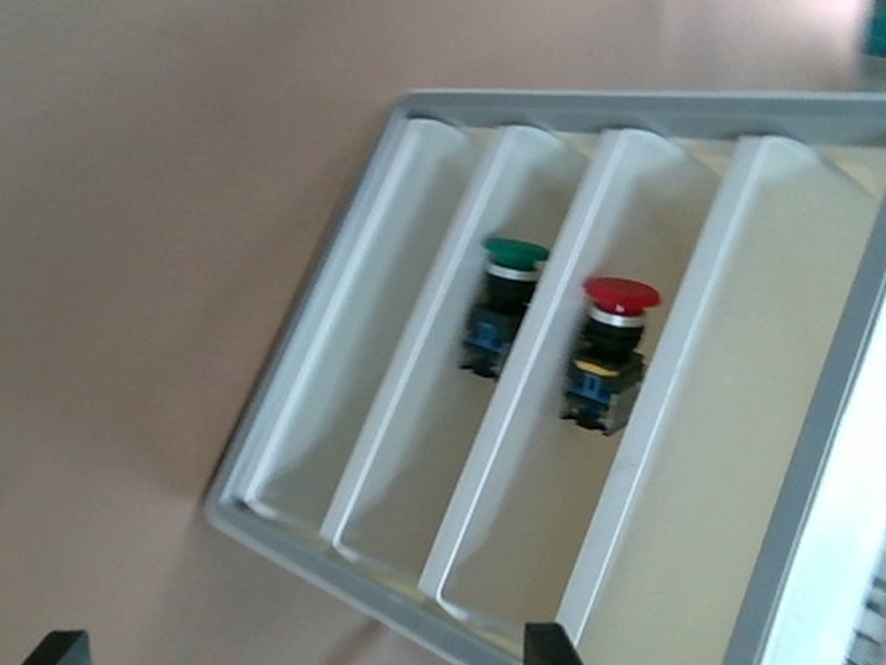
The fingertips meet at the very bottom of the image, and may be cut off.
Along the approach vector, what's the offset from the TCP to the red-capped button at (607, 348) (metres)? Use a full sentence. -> The along-axis distance from the fingertips to the red-capped button at (607, 348) works out to 0.240 metres.
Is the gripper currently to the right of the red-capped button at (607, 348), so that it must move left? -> No.
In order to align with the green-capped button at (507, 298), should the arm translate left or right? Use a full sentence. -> To bring the tool in line with the green-capped button at (507, 298), nudge it right.
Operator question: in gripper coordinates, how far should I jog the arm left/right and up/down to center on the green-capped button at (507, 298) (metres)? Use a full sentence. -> The alignment correction needed for the green-capped button at (507, 298) in gripper coordinates is 0.093 metres right and 0.070 metres up.
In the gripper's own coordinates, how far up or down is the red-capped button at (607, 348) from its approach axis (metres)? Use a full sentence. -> The up/down move of the end effector in its own frame that lines it up with the red-capped button at (607, 348) is 0.045 metres up.
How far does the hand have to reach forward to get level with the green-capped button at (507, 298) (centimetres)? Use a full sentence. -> The approach-axis offset between the TCP and the green-capped button at (507, 298) is 28.0 centimetres.
